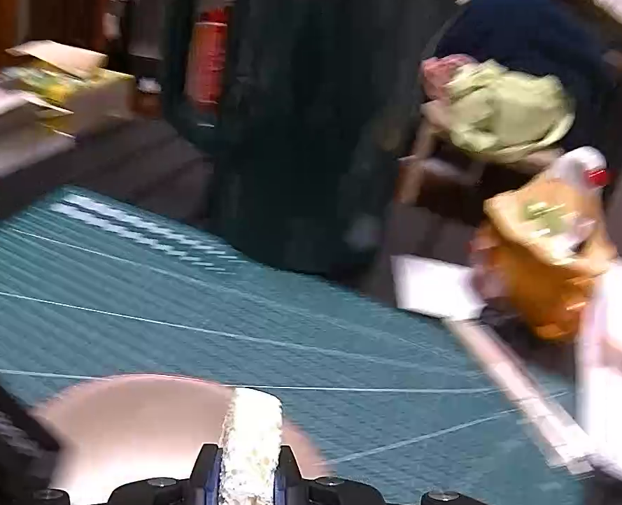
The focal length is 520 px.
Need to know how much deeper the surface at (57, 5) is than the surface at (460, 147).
1.041 metres
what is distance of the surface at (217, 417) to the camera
0.182 metres
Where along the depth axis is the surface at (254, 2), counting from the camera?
0.314 metres
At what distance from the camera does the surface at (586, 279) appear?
0.333 metres
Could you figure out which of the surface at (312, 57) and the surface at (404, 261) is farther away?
The surface at (404, 261)
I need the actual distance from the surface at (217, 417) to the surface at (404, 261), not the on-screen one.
0.271 metres
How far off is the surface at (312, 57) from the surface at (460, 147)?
0.882 metres
